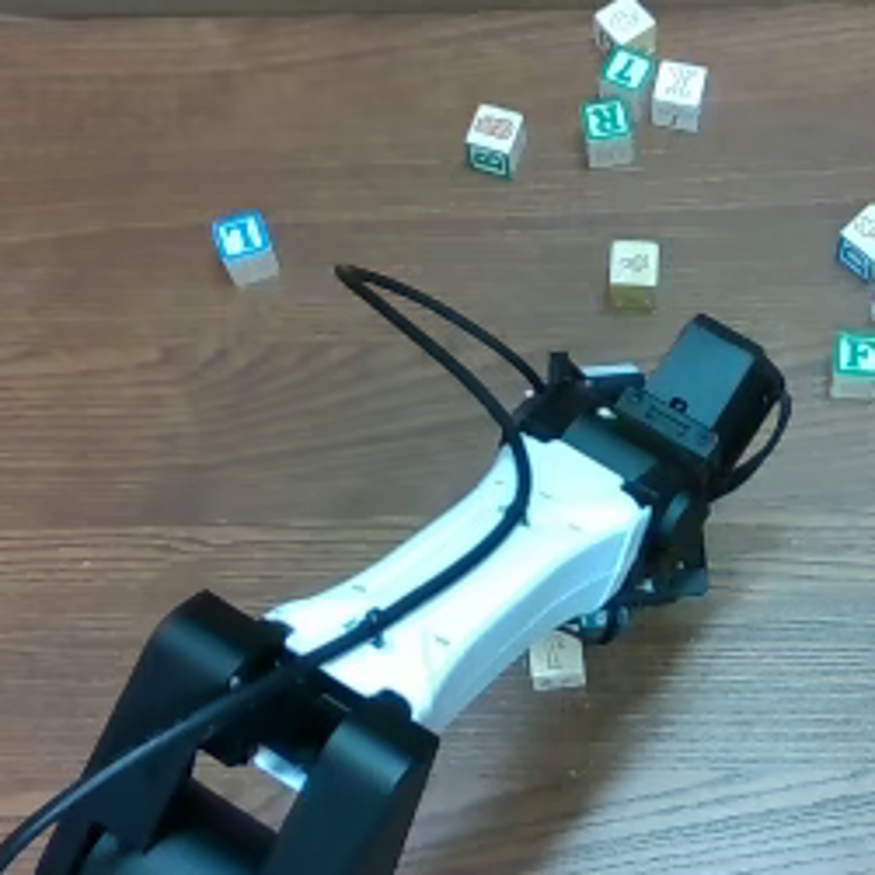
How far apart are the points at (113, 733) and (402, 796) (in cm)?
9.3
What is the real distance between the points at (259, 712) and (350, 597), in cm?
4.7
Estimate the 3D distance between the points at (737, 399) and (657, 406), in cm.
4.1
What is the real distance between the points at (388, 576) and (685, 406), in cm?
21.9
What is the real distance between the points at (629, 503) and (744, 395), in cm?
14.1
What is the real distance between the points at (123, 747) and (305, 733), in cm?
5.5
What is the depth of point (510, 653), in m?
0.580
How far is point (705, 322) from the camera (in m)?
0.722
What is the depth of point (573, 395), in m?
0.661
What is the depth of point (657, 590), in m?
0.827
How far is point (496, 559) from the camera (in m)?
0.559
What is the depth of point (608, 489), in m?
0.616
